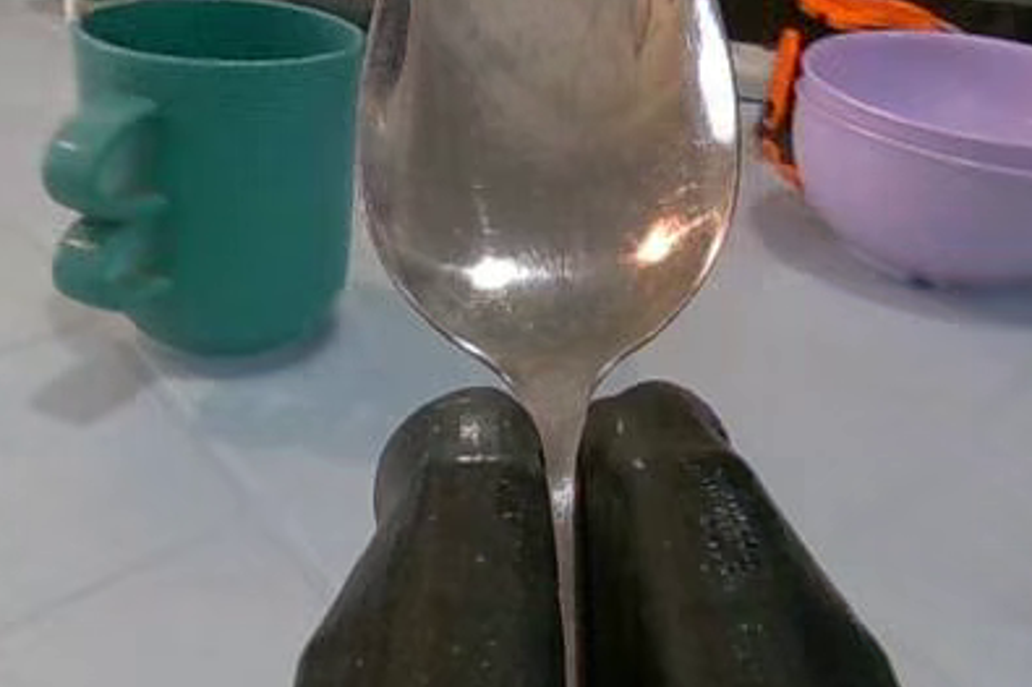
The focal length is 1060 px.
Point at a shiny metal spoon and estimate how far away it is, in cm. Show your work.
Position in the image: (549, 103)
Endpoints: (376, 239), (706, 272)
Span in the image = sqrt((706 - 376)^2 + (272 - 239)^2) = 332 px
Actual span ≈ 3.7 cm
Depth = focal length * actual span / span in the image = 1060 * 3.7 / 332 = 11.8 cm
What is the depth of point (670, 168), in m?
0.116
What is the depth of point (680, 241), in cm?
11.7
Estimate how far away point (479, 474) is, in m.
0.079
